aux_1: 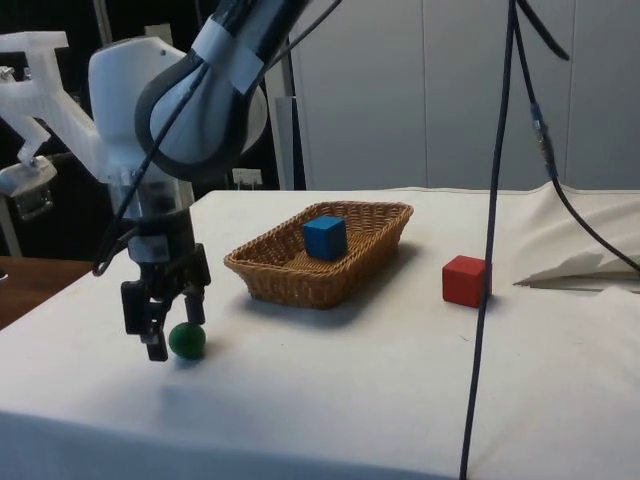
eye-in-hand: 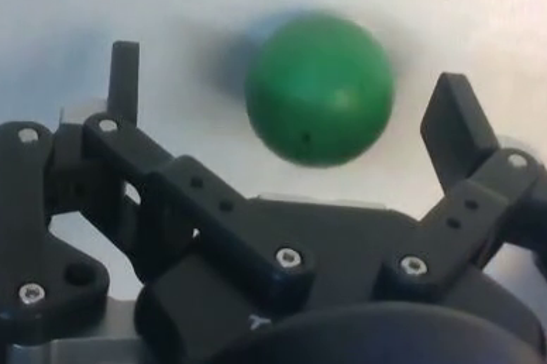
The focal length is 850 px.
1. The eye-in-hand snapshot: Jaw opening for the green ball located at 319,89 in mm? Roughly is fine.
41 mm
